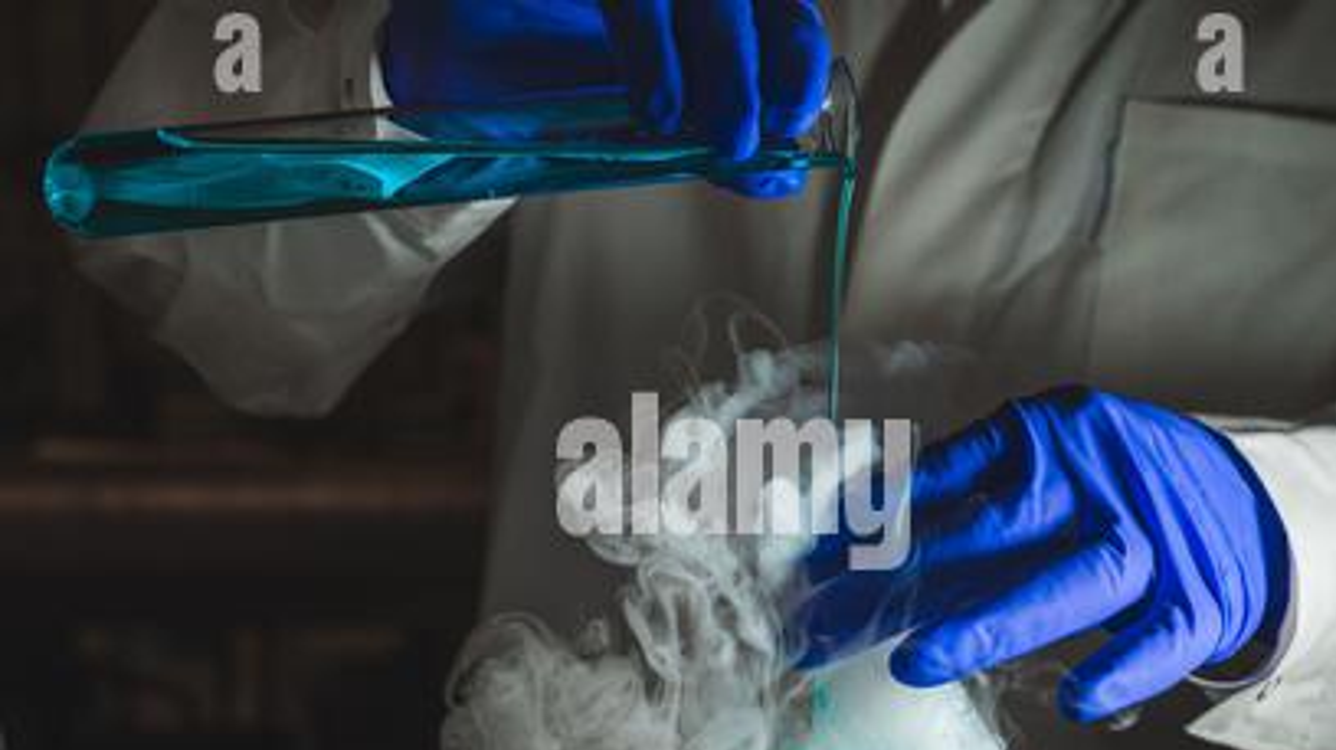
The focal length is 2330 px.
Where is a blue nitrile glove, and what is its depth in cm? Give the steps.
Position in the image: (1065, 555)
Edge pixels: (803, 607), (1281, 522)
Apparent size = √((1281 − 803)² + (607 − 522)²) = 485 px
Real size ≈ 16.7 cm
Distance = focal length × real size / apparent size = 2330 × 16.7 / 485 = 80.2 cm
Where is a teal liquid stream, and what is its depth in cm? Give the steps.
Position in the image: (839, 280)
Edge pixels: (833, 420), (846, 162)
Apparent size = √((846 − 833)² + (420 − 162)²) = 258 px
Real size ≈ 9.3 cm
Distance = focal length × real size / apparent size = 2330 × 9.3 / 258 = 84.0 cm
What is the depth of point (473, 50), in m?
0.801
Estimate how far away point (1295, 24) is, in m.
0.910
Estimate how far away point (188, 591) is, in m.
0.952
